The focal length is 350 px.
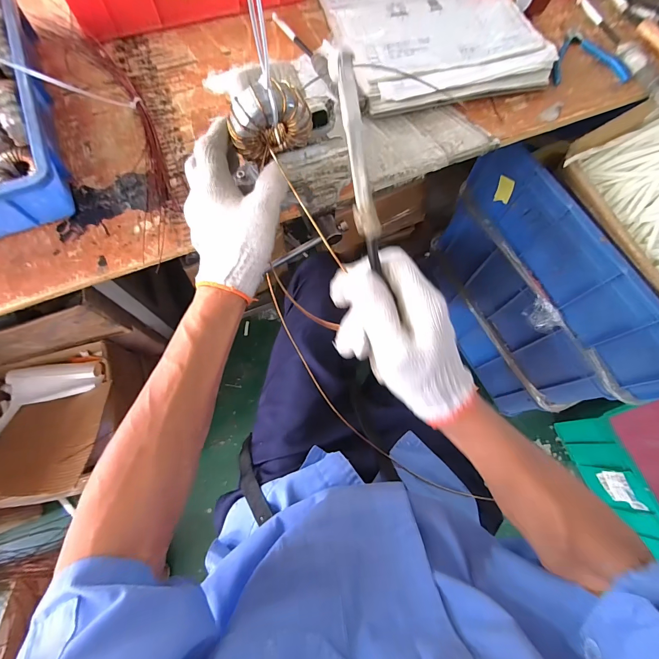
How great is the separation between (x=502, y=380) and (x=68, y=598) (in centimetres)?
105.1

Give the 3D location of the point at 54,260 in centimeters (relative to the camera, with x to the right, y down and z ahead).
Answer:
(-35.5, -8.9, 45.2)

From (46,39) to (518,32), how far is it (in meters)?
0.765

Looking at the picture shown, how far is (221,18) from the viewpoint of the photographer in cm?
60.2

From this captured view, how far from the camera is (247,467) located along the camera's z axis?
19.34 inches

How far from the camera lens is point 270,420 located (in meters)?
0.518

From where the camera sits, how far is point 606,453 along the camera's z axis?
93.5 centimetres

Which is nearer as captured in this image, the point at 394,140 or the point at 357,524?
the point at 357,524

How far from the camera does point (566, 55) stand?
0.592 metres

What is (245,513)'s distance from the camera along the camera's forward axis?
0.449 metres

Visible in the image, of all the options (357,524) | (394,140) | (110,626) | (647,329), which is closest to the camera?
(110,626)

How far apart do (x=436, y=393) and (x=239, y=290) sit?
0.189m

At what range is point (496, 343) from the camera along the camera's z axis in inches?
38.67

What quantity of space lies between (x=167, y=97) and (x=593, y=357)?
0.893 m

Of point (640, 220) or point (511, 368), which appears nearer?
point (640, 220)

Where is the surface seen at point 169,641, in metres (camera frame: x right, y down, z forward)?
(-0.099, 0.192, 0.216)

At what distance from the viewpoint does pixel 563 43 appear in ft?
1.958

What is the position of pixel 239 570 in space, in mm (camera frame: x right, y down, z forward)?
(-93, 249, 361)

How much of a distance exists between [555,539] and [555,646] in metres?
0.076

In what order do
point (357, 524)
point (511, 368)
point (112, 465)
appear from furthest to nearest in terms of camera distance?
point (511, 368) > point (357, 524) > point (112, 465)

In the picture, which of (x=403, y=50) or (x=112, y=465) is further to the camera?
(x=403, y=50)

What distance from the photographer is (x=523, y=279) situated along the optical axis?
2.509 feet

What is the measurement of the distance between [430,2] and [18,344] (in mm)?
998
